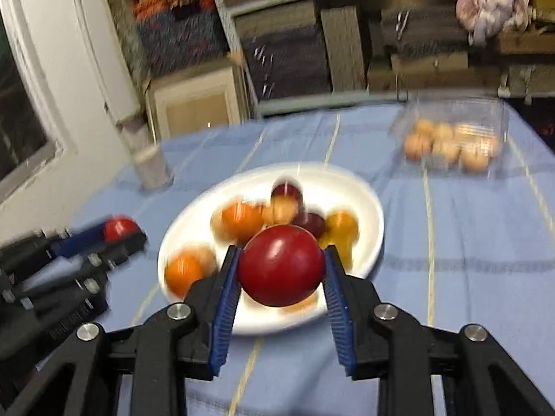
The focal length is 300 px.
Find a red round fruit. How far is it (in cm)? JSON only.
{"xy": [281, 265], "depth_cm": 10.1}
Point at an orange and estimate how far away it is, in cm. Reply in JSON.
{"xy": [182, 270], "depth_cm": 27.4}
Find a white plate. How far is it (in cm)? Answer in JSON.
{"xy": [330, 187], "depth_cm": 39.5}
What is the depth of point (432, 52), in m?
1.103
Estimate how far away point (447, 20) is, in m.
1.009
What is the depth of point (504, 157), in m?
0.364
